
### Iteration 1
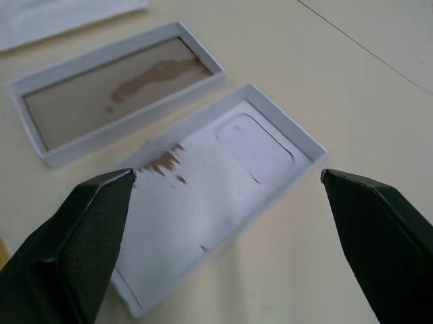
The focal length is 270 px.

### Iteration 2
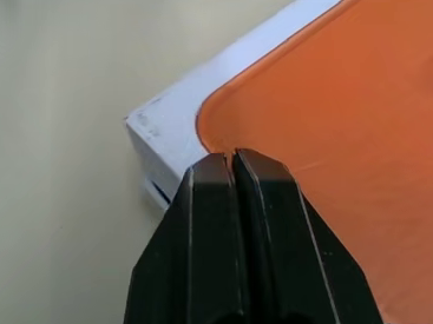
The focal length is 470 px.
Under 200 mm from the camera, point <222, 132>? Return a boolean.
true

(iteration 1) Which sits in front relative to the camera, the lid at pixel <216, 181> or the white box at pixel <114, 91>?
the lid

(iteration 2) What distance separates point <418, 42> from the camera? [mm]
about 127 mm

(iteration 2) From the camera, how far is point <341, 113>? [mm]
about 116 mm

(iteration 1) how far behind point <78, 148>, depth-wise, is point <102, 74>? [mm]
about 52 mm

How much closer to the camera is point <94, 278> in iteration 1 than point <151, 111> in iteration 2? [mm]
50 mm

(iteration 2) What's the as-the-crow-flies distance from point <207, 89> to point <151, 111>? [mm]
about 15 mm

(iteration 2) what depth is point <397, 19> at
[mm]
about 130 mm

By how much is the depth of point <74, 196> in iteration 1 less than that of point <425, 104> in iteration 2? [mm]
50 mm

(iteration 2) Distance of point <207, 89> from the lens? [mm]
about 119 mm

